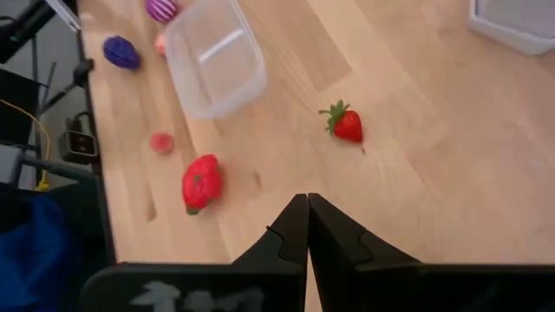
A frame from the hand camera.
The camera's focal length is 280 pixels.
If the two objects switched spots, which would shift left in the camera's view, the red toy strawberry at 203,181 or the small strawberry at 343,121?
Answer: the small strawberry
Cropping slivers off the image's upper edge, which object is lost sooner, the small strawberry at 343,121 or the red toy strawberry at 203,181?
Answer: the small strawberry
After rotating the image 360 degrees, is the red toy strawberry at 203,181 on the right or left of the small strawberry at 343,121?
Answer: left
